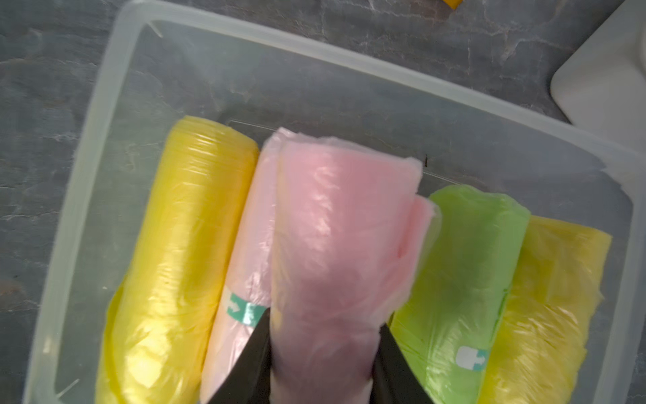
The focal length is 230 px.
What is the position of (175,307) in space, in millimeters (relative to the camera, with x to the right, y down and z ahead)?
(-68, 50, 108)

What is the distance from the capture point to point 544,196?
222mm

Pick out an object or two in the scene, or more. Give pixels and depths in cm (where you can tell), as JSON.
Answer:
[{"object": "green roll", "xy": [465, 273], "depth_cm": 11.4}, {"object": "storage box", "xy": [244, 37]}]

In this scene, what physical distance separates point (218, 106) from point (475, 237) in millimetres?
209

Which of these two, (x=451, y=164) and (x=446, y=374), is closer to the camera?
(x=446, y=374)

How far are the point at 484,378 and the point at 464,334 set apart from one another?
1.46 inches

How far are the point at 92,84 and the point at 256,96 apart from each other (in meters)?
0.138

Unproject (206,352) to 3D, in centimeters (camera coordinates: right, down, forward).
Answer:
(-5.9, 7.7, 11.9)

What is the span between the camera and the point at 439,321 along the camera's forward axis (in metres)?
0.116

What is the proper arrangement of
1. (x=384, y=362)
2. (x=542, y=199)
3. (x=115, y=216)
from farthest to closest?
(x=542, y=199) > (x=115, y=216) > (x=384, y=362)

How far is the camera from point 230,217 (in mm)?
118

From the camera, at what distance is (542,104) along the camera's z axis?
0.221m

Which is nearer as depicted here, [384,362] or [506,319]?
[384,362]

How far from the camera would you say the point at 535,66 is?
0.724ft

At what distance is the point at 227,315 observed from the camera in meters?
0.113

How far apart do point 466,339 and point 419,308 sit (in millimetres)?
24

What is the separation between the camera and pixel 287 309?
0.073 meters

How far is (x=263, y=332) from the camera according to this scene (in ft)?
0.257
